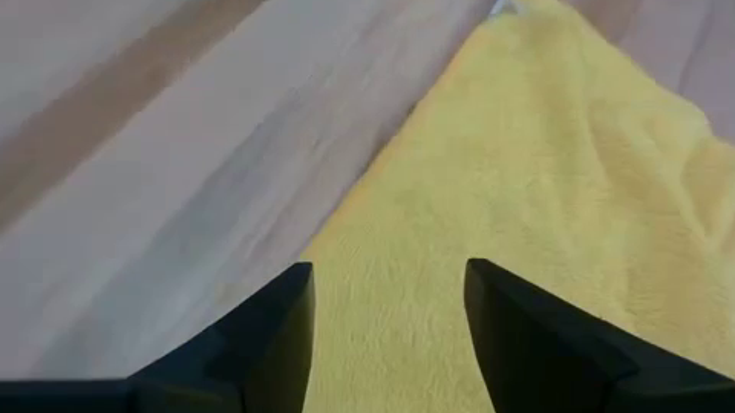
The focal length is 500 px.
Comparing how far the spot at (219, 228) and the spot at (623, 139) are from the camera, the nearer is the spot at (219, 228).
Out of the spot at (458, 132) and the spot at (40, 103), the one further from the camera is the spot at (458, 132).
In camera coordinates, the spot at (588, 243) has a depth of 242 mm.
The depth of the spot at (470, 46) is 283 mm.
From the lens, the spot at (372, 92) is about 251 mm away.
